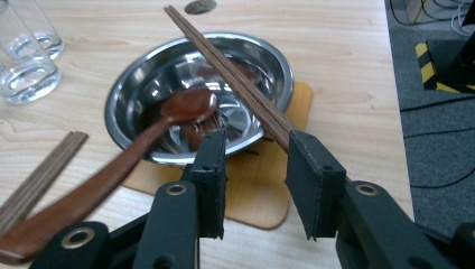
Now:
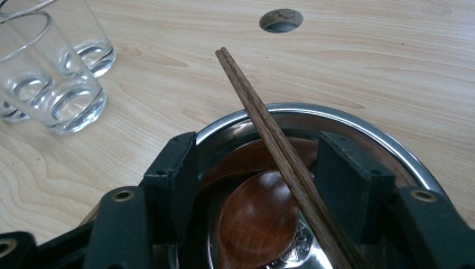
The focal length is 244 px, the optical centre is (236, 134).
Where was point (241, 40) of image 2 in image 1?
[171, 22]
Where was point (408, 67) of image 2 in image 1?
[287, 23]
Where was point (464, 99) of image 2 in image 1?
[318, 35]
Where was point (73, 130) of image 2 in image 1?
[30, 99]
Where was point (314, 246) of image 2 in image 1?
[229, 121]
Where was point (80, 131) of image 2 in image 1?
[38, 99]
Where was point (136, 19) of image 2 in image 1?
[78, 18]
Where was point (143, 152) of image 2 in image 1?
[100, 101]
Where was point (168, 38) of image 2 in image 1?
[110, 28]
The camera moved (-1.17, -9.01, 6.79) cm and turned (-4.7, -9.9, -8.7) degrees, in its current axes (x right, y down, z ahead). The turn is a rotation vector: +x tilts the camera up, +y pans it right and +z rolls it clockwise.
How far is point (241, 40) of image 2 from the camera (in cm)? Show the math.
In image 1: (171, 22)
Lens distortion: small
With the camera's turn undone = (171, 22) rotated by (4.7, 9.9, 8.7) degrees = (232, -6)
Disparity in y = -6 - 40 = -46 px
Pixels from centre = -6 - 134 = -140 px
Depth = (focal length * move down - pixels from centre * move ahead) / disparity = (244 * (-9.01) - (-140) * 6.79) / (-46) = (-2198.44 - (-950.6)) / (-46) = -1247.84 / (-46) = 27.1 cm
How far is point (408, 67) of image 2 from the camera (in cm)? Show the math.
In image 1: (287, 23)
Lens distortion: small
With the camera's turn undone = (287, 23) rotated by (4.7, 9.9, 8.7) degrees = (356, 4)
Disparity in y = 4 - 67 = -63 px
Pixels from centre = 4 - 134 = -130 px
Depth = (focal length * move down - pixels from centre * move ahead) / disparity = (244 * (-9.01) - (-130) * 6.79) / (-63) = (-2198.44 - (-882.7)) / (-63) = -1315.74 / (-63) = 20.9 cm
